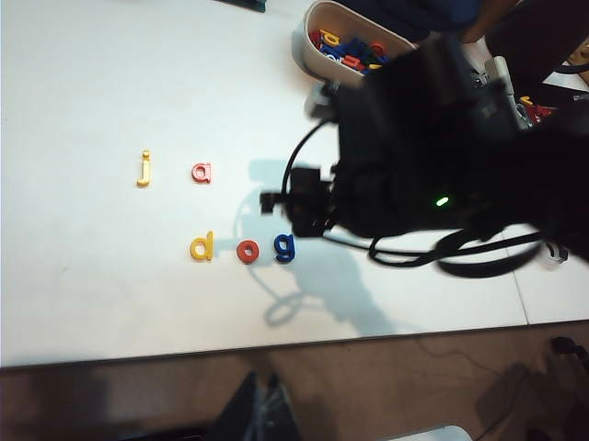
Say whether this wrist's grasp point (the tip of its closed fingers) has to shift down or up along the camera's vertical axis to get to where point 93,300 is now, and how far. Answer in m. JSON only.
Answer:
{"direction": "down", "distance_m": 0.036}

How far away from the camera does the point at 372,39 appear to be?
63.4 cm

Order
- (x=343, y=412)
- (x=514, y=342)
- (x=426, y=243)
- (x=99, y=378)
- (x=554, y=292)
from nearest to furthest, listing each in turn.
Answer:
1. (x=426, y=243)
2. (x=554, y=292)
3. (x=99, y=378)
4. (x=343, y=412)
5. (x=514, y=342)

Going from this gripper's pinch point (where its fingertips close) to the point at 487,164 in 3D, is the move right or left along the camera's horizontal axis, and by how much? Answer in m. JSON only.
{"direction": "right", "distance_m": 0.102}

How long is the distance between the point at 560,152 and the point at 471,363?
1408 millimetres

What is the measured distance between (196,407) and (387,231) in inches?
34.93

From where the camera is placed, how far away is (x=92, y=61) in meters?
0.477

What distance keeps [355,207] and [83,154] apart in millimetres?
302

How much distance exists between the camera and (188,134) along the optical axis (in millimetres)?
489

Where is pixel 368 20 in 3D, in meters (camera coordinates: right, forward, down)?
(0.097, 0.617, -0.296)

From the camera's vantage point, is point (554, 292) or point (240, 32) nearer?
point (240, 32)

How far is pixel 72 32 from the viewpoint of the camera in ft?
1.577

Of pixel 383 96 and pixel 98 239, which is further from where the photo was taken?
pixel 98 239

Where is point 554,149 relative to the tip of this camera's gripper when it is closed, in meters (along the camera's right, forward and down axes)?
(0.121, 0.092, -0.070)

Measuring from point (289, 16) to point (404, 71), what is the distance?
47.5 cm

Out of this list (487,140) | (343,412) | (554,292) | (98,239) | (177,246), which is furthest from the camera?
(343,412)

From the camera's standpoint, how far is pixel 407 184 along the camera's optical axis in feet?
0.811

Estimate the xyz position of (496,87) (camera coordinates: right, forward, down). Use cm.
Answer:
(10.3, 22.3, -7.1)

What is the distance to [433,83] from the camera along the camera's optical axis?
21.1cm

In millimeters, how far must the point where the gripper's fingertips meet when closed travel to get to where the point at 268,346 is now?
356

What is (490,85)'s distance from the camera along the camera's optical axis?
8.71 inches

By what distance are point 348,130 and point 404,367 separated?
116.3cm

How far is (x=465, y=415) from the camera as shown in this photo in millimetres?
1336

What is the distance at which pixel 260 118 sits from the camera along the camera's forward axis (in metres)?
0.538

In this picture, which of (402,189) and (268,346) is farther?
(268,346)

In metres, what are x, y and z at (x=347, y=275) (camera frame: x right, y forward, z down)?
(0.054, 0.503, 0.065)

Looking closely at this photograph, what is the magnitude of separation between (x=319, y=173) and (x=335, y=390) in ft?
3.333
